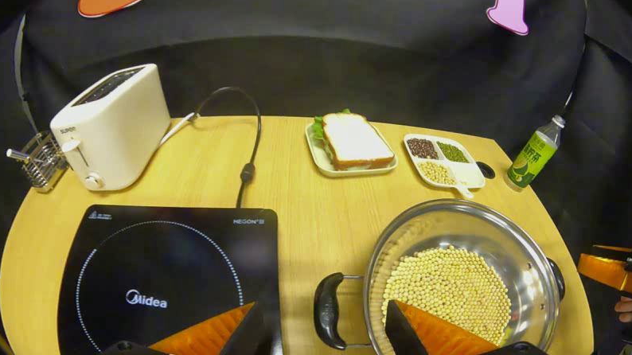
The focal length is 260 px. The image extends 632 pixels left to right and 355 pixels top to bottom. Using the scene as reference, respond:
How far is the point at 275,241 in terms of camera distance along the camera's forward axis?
0.254 metres

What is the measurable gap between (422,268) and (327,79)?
480 millimetres

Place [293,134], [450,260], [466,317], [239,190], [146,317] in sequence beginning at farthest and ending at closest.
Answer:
[293,134], [239,190], [450,260], [466,317], [146,317]

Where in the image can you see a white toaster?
(112, 125)

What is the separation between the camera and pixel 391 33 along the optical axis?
453 mm

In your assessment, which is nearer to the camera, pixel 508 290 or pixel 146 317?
pixel 146 317

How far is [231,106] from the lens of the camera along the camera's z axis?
1.803 feet

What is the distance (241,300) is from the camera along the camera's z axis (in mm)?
200

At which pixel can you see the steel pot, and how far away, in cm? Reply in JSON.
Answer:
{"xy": [462, 227], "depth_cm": 29.5}

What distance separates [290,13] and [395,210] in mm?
480

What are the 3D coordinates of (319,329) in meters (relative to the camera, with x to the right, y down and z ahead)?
(0.001, 0.141, 0.174)

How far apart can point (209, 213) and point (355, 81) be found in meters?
0.458

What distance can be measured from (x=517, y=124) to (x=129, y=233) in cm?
95.9

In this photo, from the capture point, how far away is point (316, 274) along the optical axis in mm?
276

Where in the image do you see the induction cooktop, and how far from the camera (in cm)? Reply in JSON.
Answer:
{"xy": [168, 282], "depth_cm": 19.7}

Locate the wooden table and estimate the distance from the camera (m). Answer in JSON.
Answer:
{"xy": [303, 220], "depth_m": 0.334}

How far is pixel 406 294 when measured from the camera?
255 millimetres

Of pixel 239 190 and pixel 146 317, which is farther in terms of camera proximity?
pixel 239 190

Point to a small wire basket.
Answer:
[38,160]

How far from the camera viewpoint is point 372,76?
533 mm

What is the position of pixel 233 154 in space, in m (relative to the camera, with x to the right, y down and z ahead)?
(-0.142, -0.046, 0.421)

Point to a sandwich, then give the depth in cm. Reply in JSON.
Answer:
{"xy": [349, 143], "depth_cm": 41.3}

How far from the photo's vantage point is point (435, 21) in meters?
0.415
